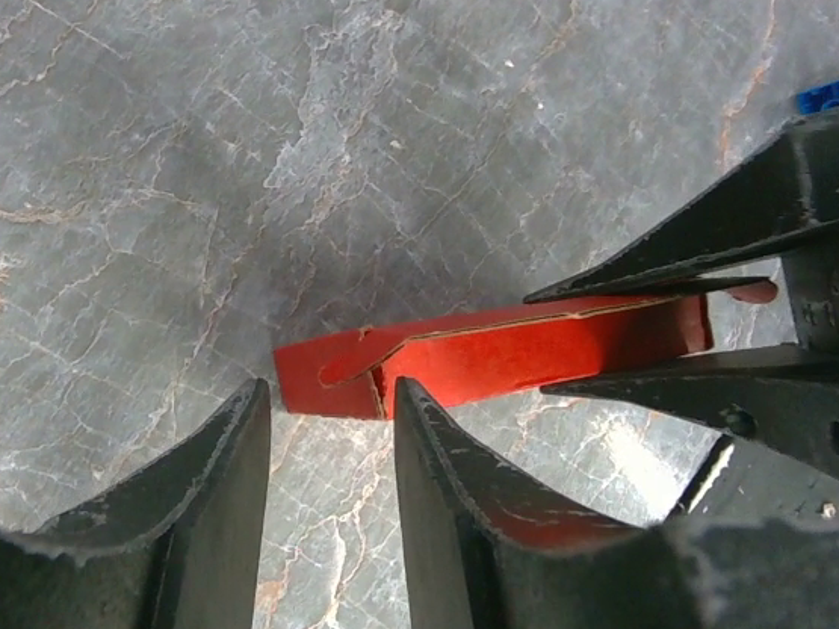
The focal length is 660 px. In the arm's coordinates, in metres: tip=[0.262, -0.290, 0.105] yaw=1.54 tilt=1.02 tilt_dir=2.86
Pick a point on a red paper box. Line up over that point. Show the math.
Red paper box: pixel (499, 351)
Where the gripper would land: (233, 385)
Error right in the picture ≈ 0.056 m
Error up in the picture ≈ 0.011 m
Picture right, in the arm's axes = (cos(yaw), sin(yaw)) = (cos(1.54), sin(1.54)) = (0.031, 1.000)
Picture up, in the arm's axes = (-sin(yaw), cos(yaw)) = (-1.000, 0.031)
Move = error right × picture right + error up × picture up = 0.056 × (0.031, 1.000) + 0.011 × (-1.000, 0.031) = (-0.009, 0.056) m
Target = tip + move = (0.262, -0.290) + (-0.009, 0.056) = (0.253, -0.234) m
Distance to move = √((-0.009)² + 0.056²) = 0.057 m
Lined up before the move (within 0.02 m)? 0.057 ≥ 0.02, so no
